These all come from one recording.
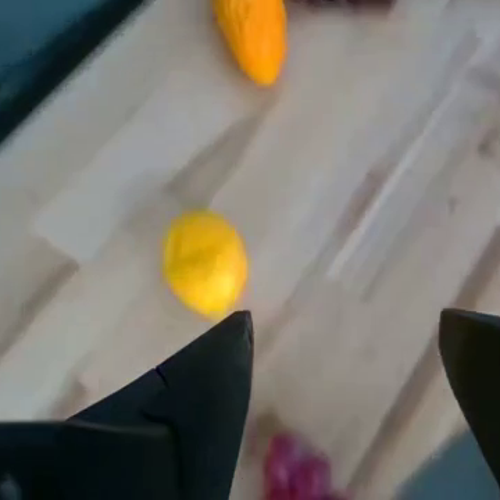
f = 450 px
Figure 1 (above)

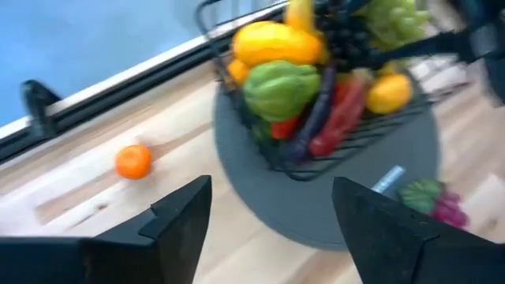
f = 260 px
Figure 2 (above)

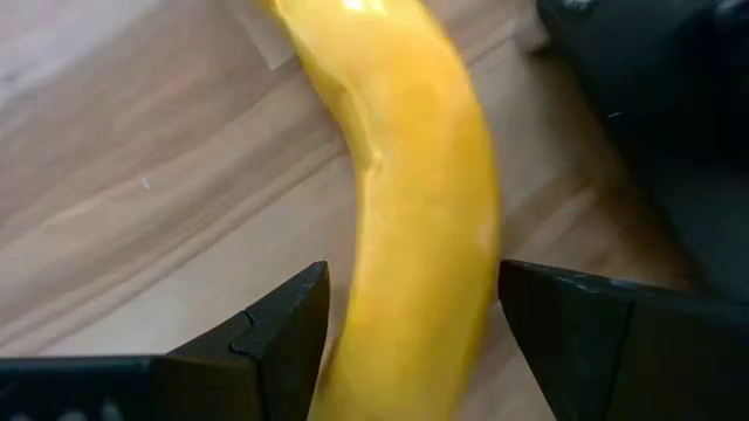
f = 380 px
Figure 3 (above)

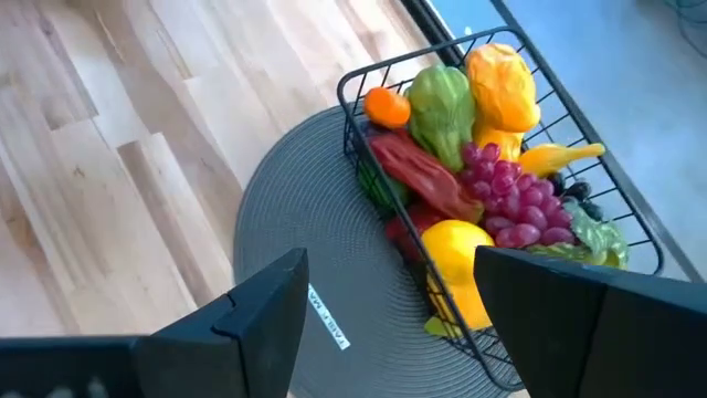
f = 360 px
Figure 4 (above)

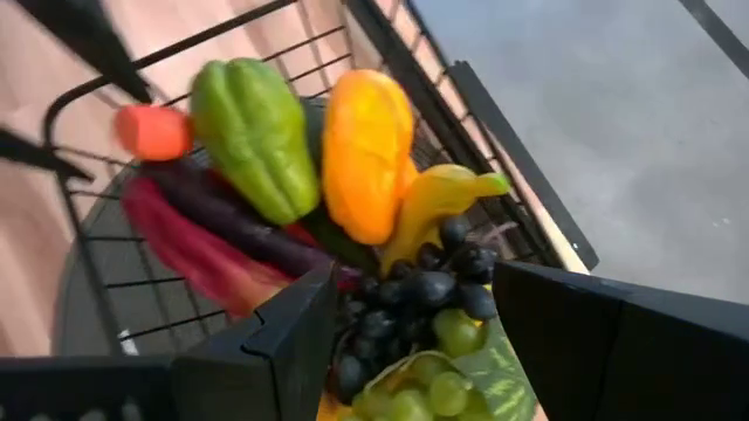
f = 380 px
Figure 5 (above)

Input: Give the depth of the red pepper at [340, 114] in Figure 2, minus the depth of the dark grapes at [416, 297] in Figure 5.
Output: 7.8 cm
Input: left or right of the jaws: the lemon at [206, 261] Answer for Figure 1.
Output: Left
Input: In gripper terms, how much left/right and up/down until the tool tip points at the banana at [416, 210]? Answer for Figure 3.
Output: Left by 0.2 cm / up by 2.4 cm
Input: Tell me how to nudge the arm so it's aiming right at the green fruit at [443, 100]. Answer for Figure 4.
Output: Right by 6.3 cm / up by 2.7 cm
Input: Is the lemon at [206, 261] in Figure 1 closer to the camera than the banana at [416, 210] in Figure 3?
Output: No
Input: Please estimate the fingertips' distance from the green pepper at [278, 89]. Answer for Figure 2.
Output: 16.5 cm
